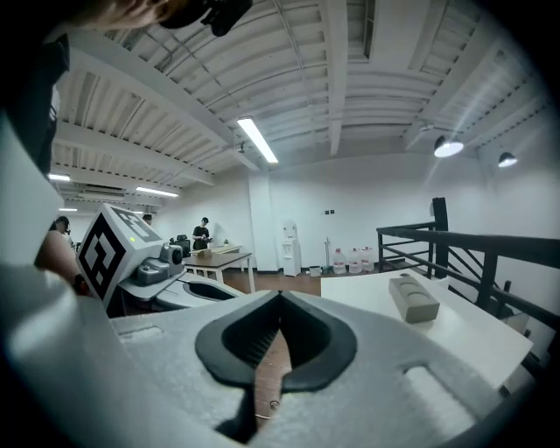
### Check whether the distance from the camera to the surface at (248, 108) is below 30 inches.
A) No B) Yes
A

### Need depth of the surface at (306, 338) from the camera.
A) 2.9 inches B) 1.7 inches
A

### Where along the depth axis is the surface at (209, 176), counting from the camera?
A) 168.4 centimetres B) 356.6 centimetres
B

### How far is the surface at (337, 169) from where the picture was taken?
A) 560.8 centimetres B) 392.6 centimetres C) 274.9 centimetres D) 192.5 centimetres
C

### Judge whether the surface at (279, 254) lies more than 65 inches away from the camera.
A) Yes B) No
A

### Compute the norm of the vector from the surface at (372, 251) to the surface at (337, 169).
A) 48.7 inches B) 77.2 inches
B

